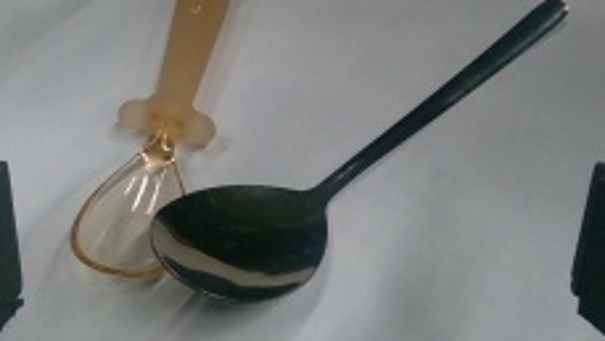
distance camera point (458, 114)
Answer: 7.4 inches.
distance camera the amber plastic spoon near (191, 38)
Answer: 6.9 inches.
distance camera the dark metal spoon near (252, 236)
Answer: 5.0 inches.
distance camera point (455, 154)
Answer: 7.0 inches.
